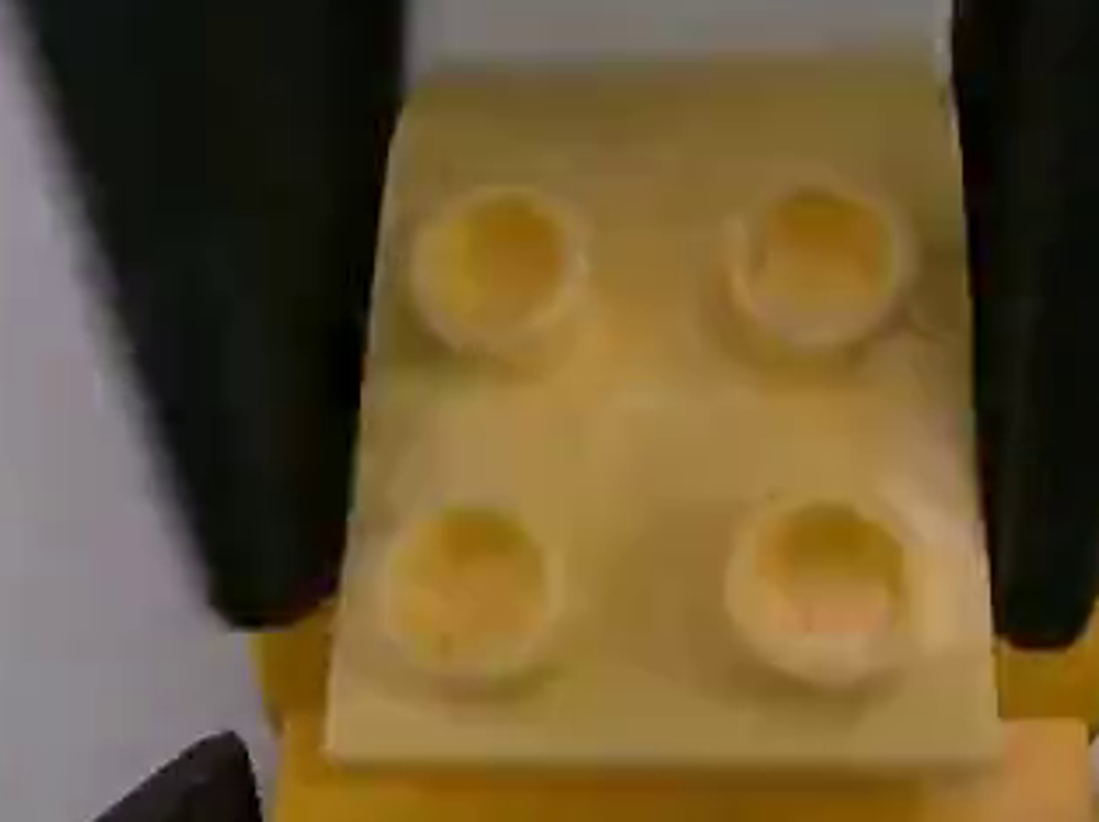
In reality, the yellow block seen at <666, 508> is 3.5 centimeters wide.
